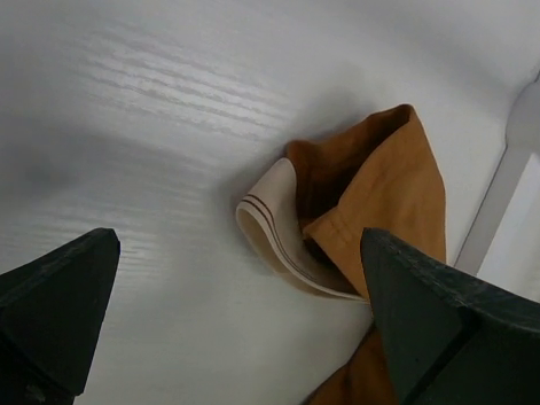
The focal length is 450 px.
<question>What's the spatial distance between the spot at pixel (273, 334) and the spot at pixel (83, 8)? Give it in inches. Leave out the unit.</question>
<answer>7.4</answer>
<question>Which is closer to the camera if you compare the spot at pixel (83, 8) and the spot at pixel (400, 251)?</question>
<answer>spot at pixel (400, 251)</answer>
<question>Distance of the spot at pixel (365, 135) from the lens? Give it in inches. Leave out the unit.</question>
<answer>8.8</answer>
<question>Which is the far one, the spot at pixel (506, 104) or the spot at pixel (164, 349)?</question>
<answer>spot at pixel (506, 104)</answer>
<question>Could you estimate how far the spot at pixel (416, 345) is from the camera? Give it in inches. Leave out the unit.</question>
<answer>4.1</answer>
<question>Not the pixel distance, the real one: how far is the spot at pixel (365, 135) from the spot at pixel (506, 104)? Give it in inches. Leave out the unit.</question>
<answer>6.3</answer>
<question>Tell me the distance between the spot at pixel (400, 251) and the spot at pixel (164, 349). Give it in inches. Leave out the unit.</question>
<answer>5.5</answer>
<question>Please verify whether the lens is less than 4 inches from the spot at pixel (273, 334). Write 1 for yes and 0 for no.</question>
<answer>0</answer>
